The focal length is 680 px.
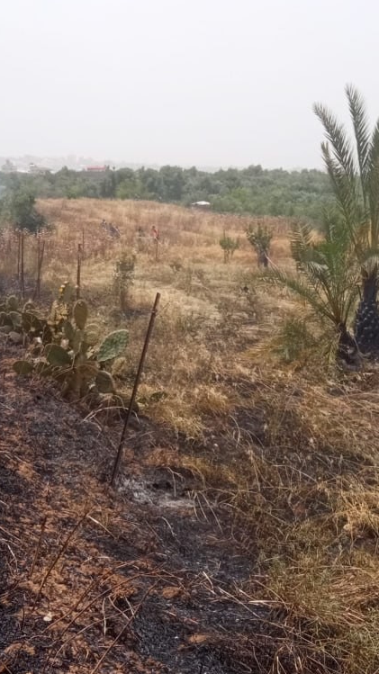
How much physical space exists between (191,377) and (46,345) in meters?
1.50

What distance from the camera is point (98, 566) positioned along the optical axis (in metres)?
3.31

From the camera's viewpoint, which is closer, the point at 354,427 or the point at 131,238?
the point at 354,427

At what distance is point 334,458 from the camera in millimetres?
5186

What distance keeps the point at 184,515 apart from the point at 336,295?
415 cm

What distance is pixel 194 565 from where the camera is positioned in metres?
3.60

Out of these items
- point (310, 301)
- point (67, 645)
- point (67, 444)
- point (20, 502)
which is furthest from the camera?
point (310, 301)

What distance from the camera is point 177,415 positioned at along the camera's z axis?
18.5 feet

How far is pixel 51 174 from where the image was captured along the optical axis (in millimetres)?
40459

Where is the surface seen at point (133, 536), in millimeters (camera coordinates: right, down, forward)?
(-316, 1132, 3727)

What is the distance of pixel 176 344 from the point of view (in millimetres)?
7985

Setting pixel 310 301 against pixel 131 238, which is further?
pixel 131 238

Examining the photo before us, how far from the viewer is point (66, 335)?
5.91 metres

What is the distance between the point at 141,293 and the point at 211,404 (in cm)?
507

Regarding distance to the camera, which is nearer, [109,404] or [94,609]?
[94,609]

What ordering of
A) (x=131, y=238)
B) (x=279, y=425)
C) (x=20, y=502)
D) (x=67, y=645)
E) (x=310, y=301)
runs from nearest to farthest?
(x=67, y=645) < (x=20, y=502) < (x=279, y=425) < (x=310, y=301) < (x=131, y=238)

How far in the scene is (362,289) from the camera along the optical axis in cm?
783

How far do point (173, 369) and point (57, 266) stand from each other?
6.21 metres

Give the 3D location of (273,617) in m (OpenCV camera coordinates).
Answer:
(0.41, 1.37, 3.17)

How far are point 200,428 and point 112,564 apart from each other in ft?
7.14

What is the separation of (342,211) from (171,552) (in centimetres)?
517

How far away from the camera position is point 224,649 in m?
2.89

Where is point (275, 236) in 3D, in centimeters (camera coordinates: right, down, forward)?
(224, -261, 1832)
